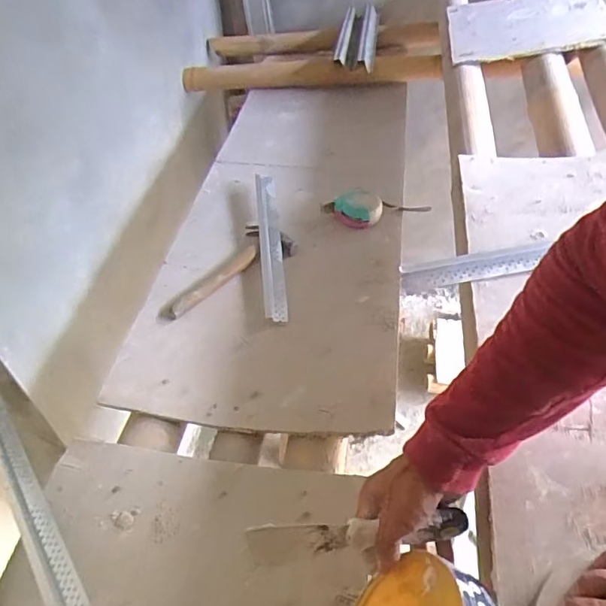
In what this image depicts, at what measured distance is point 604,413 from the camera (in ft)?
1.585

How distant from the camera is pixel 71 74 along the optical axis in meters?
1.009

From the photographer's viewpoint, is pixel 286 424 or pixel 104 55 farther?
pixel 104 55

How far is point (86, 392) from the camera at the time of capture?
104.3cm

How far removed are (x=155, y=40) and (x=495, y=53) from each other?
0.810 metres

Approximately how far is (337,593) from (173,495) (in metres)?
0.229

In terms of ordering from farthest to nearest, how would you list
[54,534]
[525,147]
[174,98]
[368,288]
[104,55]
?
[525,147]
[174,98]
[104,55]
[368,288]
[54,534]

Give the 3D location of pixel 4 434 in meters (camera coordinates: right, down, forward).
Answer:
(-0.431, 0.189, 0.742)

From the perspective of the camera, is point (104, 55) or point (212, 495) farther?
point (104, 55)

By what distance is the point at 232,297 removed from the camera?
87.8 centimetres

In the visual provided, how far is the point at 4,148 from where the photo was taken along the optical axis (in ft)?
2.643

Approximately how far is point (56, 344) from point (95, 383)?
0.634 ft

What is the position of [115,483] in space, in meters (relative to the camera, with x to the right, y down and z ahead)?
(-0.239, 0.230, 0.654)

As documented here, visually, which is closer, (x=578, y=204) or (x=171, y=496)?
(x=171, y=496)

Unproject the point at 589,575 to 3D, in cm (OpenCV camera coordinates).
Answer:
(20.7, 19.8, 37.3)

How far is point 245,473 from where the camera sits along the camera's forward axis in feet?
2.172

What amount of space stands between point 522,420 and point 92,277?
35.41 inches

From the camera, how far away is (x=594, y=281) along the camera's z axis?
337mm

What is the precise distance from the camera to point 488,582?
407 mm

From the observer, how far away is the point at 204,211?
3.491ft

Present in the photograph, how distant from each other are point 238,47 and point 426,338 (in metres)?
1.717

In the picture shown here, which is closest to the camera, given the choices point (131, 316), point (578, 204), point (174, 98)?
point (578, 204)

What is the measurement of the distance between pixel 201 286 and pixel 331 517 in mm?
431
